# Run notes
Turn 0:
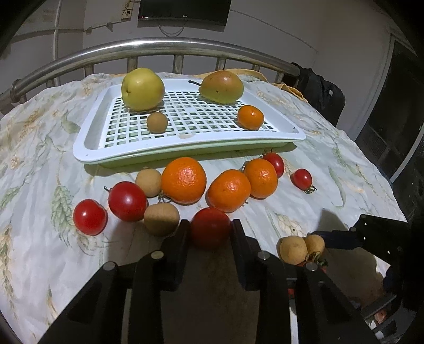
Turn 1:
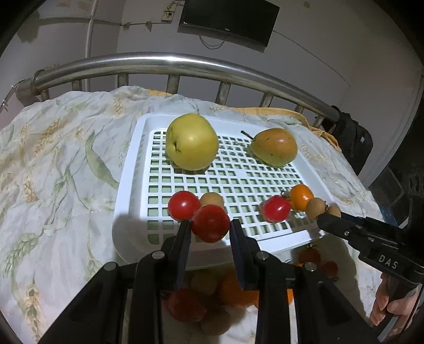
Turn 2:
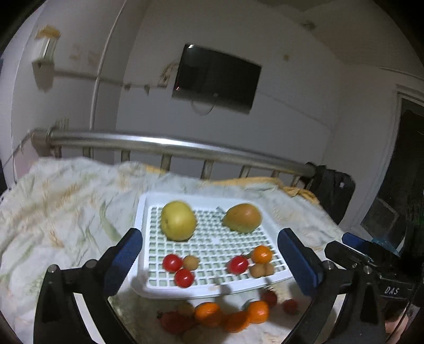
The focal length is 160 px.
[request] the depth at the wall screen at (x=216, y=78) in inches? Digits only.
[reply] 48.0
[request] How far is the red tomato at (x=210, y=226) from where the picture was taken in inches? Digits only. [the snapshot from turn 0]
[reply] 4.1
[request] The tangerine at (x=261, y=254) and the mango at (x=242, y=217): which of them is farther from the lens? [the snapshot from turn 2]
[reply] mango
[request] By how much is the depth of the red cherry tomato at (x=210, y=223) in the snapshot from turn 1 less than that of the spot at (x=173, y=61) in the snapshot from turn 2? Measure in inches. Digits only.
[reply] 40.0
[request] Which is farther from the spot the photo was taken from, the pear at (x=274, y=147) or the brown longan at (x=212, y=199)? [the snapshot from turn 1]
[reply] pear
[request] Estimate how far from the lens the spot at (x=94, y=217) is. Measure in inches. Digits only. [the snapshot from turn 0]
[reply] 3.9
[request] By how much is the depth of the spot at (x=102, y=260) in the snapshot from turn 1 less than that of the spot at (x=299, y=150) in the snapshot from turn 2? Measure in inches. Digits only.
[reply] 67.0
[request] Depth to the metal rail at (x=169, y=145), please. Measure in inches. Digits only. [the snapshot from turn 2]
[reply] 18.5
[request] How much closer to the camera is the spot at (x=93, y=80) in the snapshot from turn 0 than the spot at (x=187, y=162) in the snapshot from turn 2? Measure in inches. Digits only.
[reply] 50.5
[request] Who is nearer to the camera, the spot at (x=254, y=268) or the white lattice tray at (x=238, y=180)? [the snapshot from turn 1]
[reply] spot at (x=254, y=268)
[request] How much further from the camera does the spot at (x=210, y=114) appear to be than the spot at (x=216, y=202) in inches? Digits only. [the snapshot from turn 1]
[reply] 6.9
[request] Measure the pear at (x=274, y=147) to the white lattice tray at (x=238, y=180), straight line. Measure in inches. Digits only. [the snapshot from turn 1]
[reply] 3.2
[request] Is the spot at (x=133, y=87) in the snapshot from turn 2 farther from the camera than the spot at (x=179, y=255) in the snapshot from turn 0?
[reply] yes
